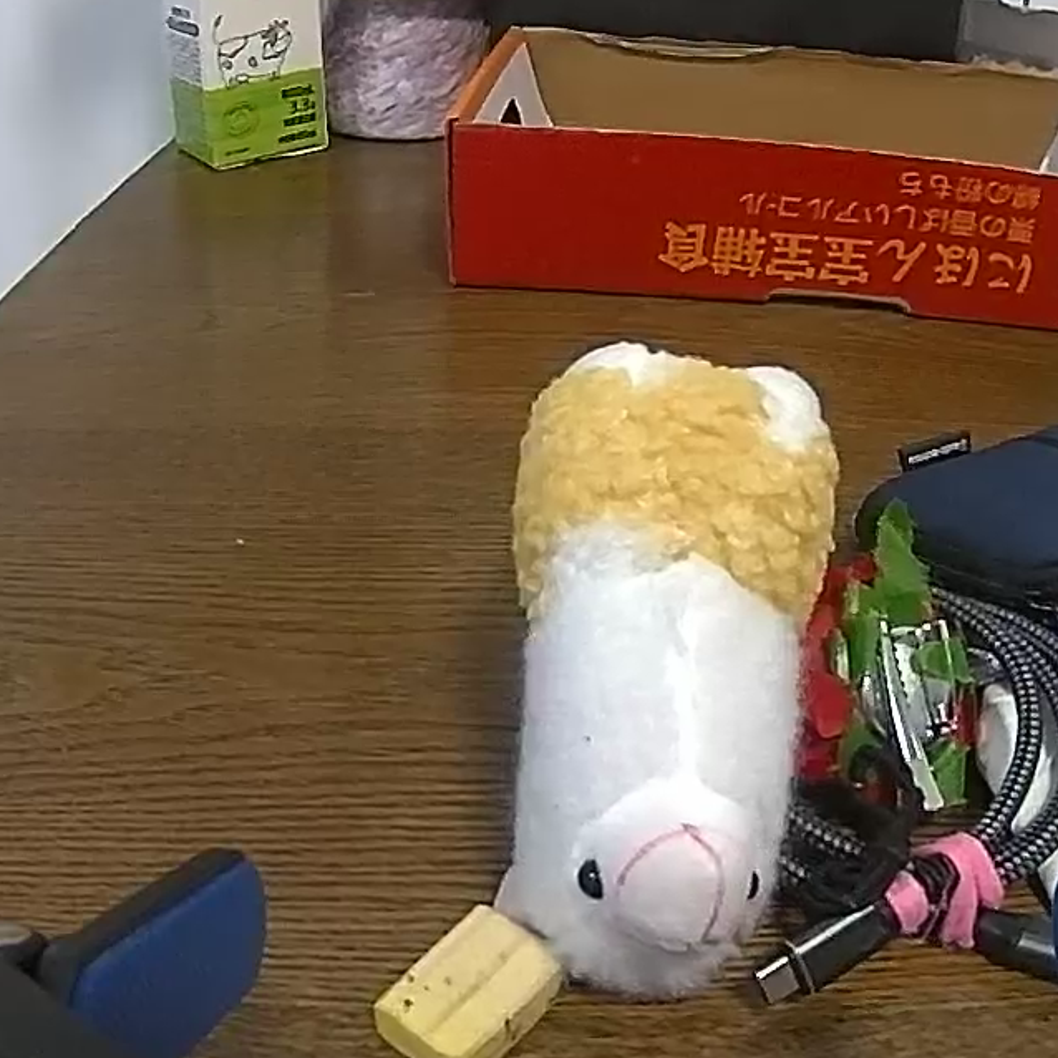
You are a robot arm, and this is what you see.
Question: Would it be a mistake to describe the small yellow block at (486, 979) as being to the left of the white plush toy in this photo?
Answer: no

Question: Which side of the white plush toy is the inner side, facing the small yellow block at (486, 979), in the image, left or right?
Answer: left

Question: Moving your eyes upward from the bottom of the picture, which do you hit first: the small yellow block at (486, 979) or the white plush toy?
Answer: the small yellow block

